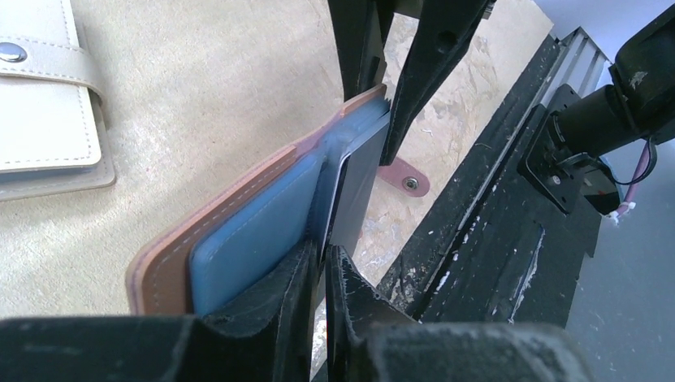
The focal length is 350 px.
the dark credit card at [357, 187] camera range: 16 centimetres
point [75, 89] z-depth: 16 centimetres
closer one (point [535, 97], point [69, 236]): Point [69, 236]
nearer of point [589, 12] and point [602, 222]: Point [602, 222]
point [252, 360] depth (from camera): 5 centimetres
